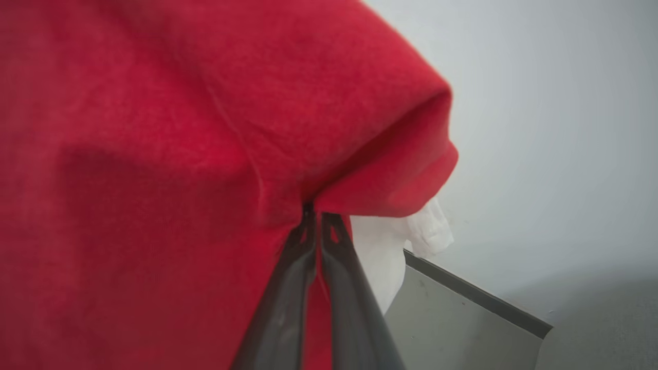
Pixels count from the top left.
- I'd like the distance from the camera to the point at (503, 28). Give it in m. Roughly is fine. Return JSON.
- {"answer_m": 0.32}
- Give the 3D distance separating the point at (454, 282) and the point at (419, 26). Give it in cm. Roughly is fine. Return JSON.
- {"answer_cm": 53}
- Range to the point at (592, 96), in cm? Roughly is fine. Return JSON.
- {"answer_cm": 29}
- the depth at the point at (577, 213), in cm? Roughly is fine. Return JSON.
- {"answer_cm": 36}
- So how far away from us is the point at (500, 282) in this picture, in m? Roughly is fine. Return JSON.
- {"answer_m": 0.52}
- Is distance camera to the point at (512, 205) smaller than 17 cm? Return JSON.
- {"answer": false}
